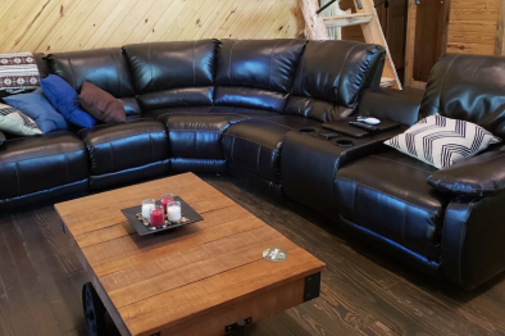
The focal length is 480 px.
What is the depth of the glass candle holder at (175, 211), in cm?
199.2
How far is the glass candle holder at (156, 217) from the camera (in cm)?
196.0
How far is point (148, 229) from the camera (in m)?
2.031
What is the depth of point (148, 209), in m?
2.031
